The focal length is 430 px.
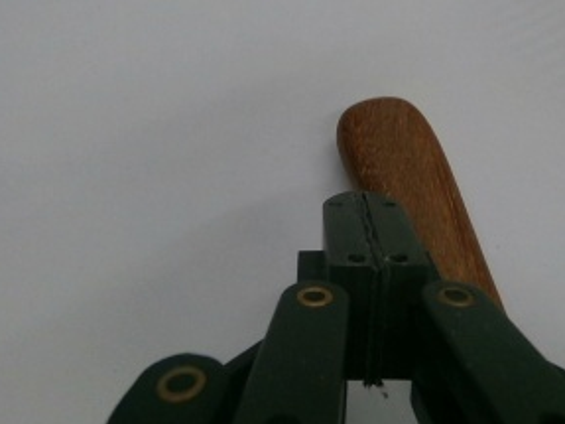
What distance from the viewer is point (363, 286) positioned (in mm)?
74

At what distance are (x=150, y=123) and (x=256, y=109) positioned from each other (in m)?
0.039

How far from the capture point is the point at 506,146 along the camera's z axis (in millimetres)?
144

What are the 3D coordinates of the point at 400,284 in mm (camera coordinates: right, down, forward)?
(21, 13, 74)

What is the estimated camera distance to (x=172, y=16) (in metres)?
0.184

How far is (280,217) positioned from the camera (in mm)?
138

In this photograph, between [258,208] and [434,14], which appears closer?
[258,208]

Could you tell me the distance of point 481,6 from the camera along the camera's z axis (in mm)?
177

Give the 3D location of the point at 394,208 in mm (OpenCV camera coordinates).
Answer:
(24, -1, 91)

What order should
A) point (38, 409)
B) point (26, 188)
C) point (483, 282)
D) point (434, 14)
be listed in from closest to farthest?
1. point (483, 282)
2. point (38, 409)
3. point (26, 188)
4. point (434, 14)

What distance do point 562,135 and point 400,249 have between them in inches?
4.27

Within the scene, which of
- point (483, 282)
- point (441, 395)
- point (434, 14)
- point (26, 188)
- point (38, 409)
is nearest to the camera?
point (441, 395)

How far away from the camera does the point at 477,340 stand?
59 millimetres

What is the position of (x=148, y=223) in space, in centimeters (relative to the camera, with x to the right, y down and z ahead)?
(-4.3, 0.4, 14.1)

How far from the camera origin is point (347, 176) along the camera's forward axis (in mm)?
142

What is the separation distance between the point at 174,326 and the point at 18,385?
43 millimetres

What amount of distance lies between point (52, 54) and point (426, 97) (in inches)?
5.92

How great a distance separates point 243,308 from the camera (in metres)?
0.126

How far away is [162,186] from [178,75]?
0.050 m

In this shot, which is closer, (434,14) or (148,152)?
(148,152)

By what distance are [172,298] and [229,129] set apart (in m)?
0.063

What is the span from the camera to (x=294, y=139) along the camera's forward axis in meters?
0.152
